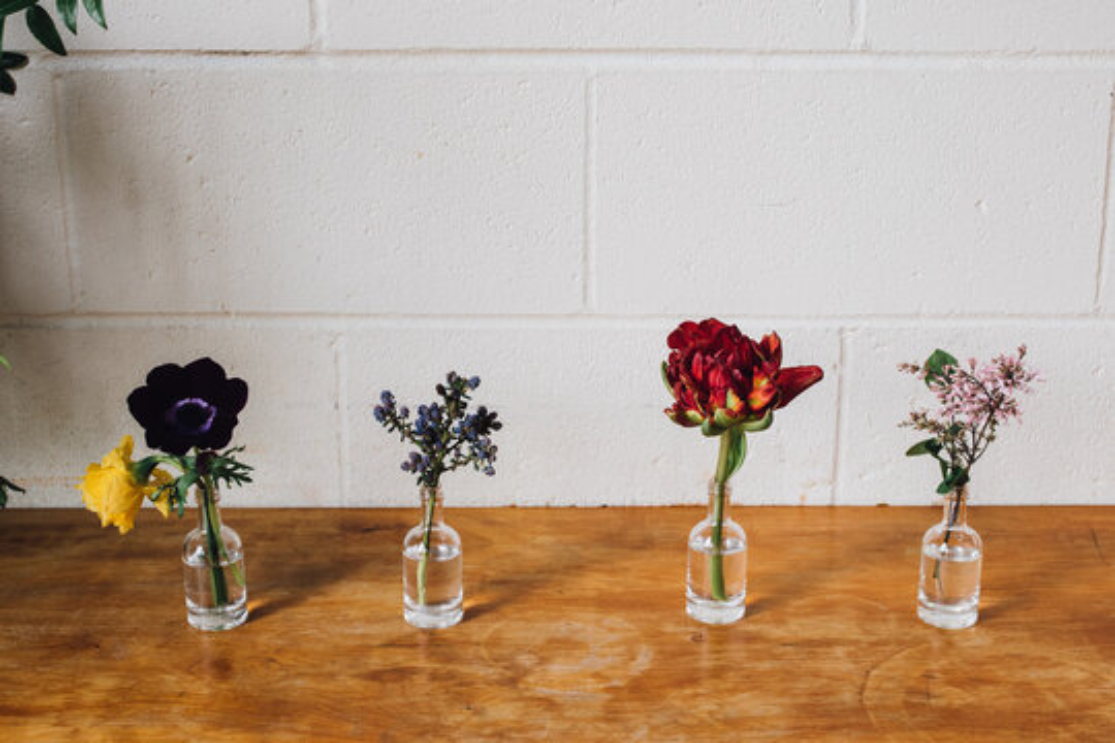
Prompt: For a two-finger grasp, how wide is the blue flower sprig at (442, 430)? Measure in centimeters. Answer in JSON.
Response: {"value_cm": 9}

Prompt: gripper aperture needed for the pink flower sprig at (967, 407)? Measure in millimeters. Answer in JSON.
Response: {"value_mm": 81}

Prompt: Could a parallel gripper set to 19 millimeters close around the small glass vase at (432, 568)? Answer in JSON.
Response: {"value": false}

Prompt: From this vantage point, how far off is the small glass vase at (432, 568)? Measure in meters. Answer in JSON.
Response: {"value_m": 1.13}

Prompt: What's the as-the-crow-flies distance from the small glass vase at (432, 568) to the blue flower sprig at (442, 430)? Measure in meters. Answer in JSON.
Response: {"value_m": 0.10}

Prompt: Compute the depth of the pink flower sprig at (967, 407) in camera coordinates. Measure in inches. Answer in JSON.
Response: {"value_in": 44}

